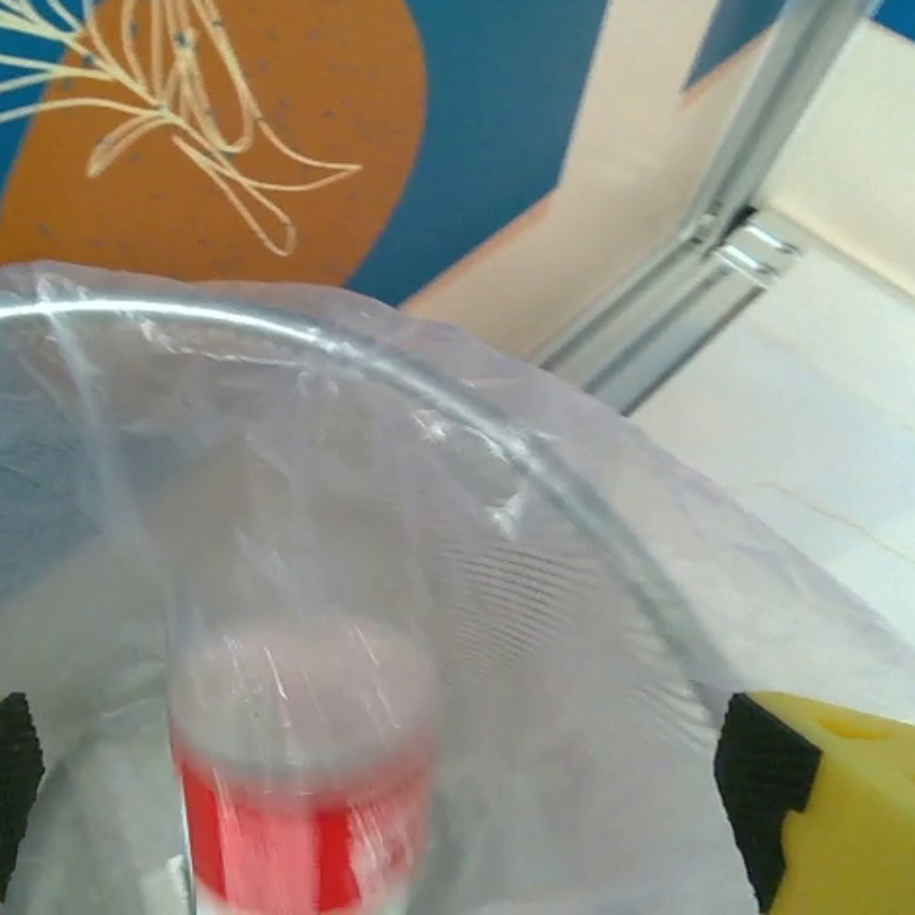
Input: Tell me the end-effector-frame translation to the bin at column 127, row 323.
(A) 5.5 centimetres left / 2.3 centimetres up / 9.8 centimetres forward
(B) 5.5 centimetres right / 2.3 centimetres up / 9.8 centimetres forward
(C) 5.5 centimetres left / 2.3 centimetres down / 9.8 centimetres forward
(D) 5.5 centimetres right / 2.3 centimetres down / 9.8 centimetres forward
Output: A
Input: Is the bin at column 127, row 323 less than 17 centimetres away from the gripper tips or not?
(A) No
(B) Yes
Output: B
